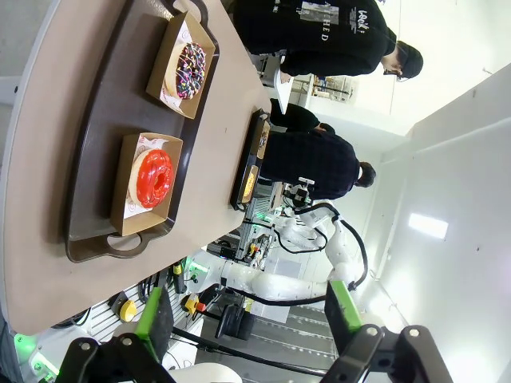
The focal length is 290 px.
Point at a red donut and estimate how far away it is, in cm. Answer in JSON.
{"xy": [152, 175], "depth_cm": 40.4}
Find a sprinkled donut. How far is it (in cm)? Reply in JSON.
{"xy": [185, 73], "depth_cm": 40.4}
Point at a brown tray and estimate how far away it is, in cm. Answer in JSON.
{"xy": [120, 111], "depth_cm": 34.2}
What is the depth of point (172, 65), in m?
0.375
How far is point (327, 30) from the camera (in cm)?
94.6
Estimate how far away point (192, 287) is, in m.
1.204
